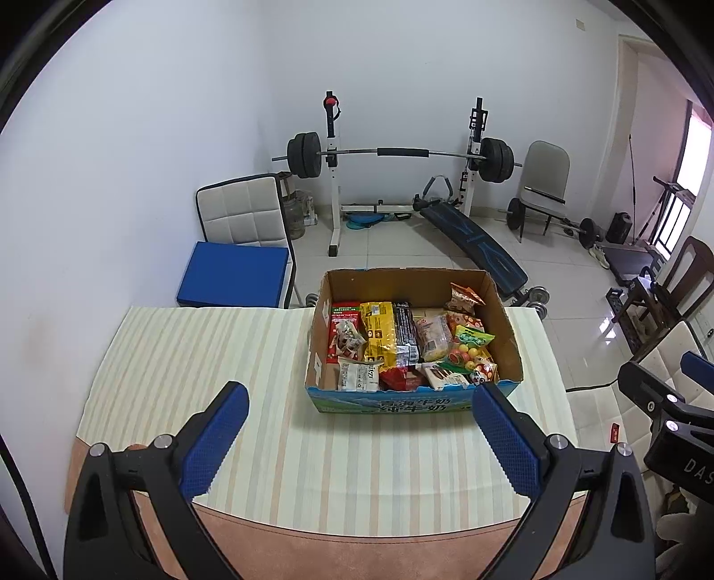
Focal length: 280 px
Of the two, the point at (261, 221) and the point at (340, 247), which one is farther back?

The point at (340, 247) is farther.

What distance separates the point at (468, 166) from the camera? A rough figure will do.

About 162 cm from the camera.

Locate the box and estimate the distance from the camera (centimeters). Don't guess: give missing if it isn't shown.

(413, 404), 39 cm

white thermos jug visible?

No

